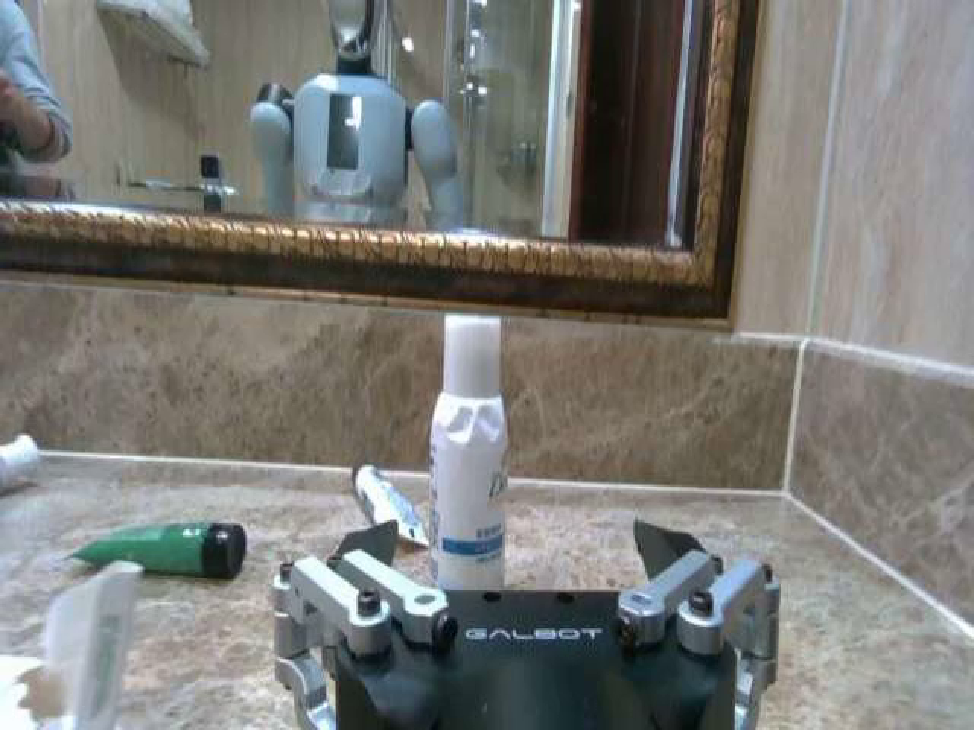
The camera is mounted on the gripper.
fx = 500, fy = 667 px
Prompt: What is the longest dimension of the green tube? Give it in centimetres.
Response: around 10.5 cm

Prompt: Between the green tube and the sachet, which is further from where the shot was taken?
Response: the sachet

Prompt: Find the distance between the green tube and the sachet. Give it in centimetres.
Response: around 14.8 cm

